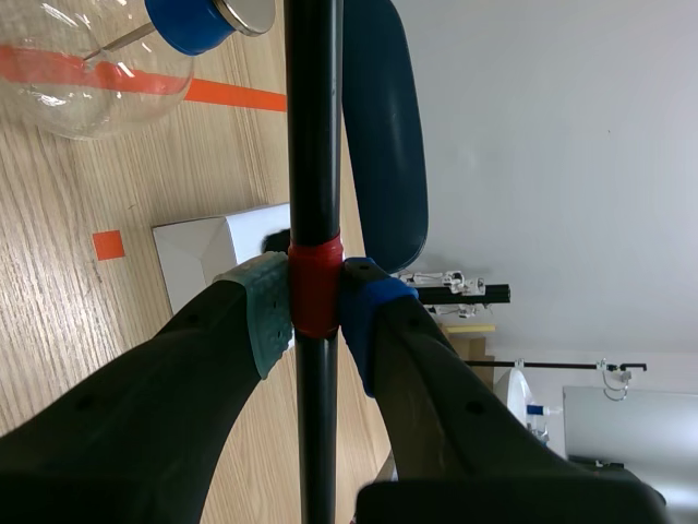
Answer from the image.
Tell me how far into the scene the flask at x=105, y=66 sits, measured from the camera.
Roughly 22.6 cm.
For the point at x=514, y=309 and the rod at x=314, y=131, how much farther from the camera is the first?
Roughly 207.6 cm.
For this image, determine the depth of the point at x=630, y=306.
Roughly 192.2 cm.
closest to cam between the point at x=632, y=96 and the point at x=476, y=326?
The point at x=632, y=96.
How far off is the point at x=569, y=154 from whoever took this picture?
Roughly 137.8 cm.
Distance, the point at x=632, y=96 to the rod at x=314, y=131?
Roughly 140.5 cm.
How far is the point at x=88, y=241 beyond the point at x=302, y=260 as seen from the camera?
Roughly 16.9 cm.
